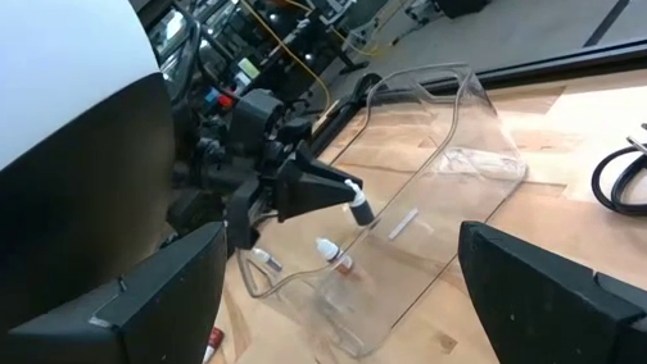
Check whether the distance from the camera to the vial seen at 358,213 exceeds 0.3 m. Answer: yep
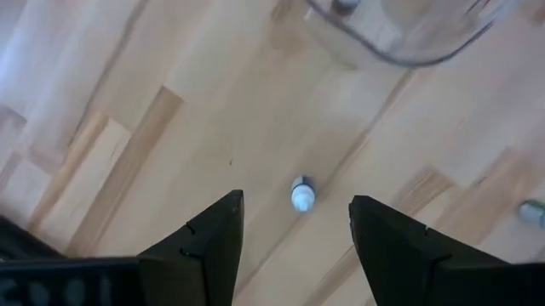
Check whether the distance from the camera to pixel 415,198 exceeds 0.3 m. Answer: nope
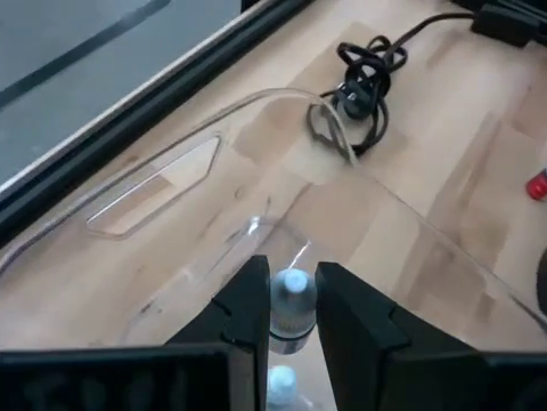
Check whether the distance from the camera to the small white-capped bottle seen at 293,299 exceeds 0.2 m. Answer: nope
